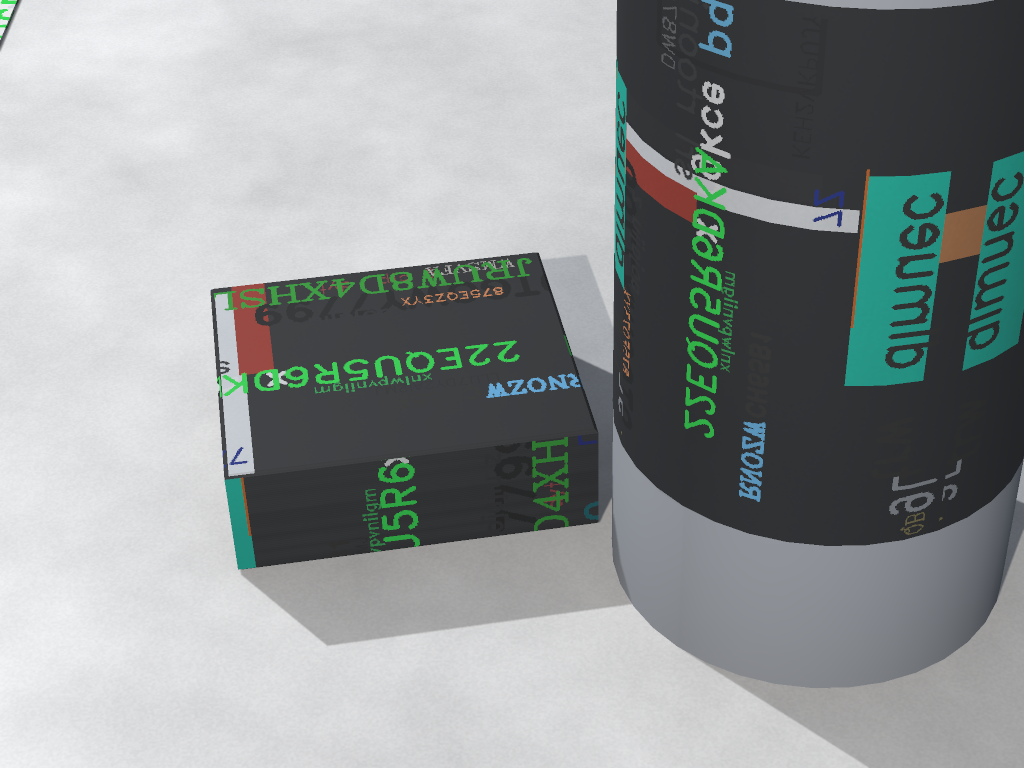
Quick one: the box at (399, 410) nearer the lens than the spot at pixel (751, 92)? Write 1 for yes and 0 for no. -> 0
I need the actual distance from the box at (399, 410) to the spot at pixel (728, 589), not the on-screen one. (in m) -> roughly 0.089 m
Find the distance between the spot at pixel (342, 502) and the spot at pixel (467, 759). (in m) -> roughly 0.069 m
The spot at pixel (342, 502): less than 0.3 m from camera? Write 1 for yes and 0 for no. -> 0
